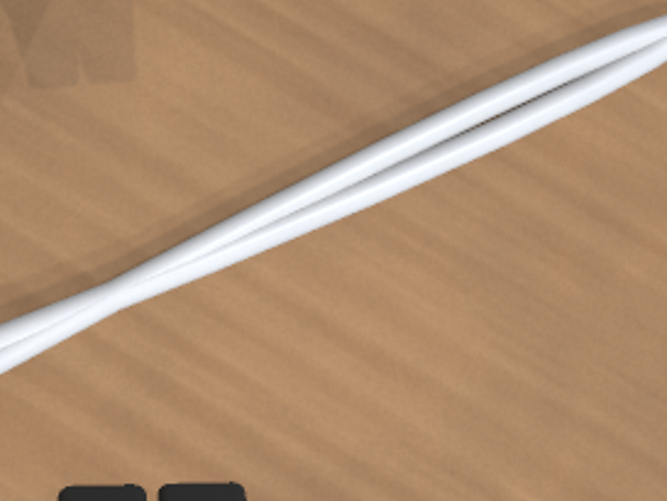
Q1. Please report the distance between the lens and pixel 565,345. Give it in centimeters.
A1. 19.8 cm.

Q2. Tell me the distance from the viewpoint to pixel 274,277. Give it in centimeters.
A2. 18.3 cm.

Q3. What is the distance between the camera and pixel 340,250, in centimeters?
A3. 18.7 cm.

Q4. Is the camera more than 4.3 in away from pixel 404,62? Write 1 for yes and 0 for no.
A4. 1

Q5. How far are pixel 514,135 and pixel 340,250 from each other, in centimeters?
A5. 3.9 cm.

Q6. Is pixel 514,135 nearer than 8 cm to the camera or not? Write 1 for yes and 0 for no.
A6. 0

